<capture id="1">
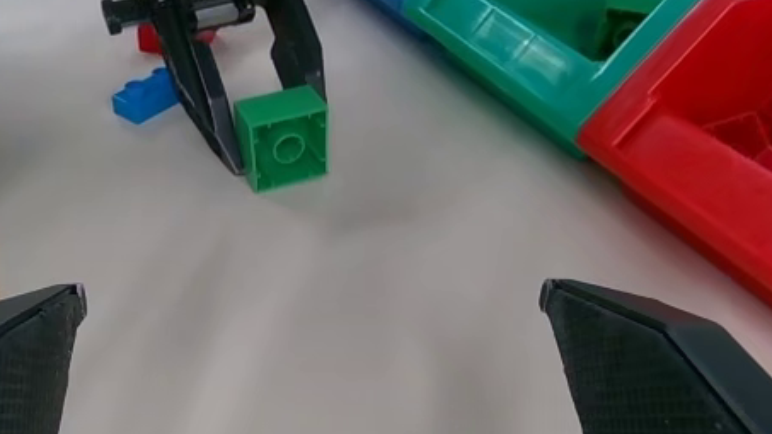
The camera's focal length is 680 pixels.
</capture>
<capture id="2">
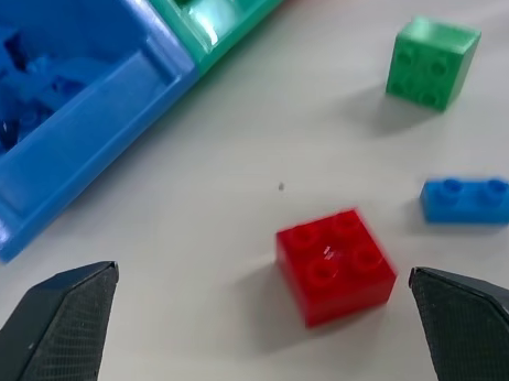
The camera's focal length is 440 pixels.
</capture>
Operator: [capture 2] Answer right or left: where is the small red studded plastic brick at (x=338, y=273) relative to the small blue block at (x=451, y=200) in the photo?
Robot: left
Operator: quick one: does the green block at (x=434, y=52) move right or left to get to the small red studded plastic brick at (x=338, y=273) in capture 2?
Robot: left
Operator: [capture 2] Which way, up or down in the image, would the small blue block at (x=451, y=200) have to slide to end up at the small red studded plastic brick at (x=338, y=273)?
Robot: down
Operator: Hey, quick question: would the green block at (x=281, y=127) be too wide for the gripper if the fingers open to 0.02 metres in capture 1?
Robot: Yes
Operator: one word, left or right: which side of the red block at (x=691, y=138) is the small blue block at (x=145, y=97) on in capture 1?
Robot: left
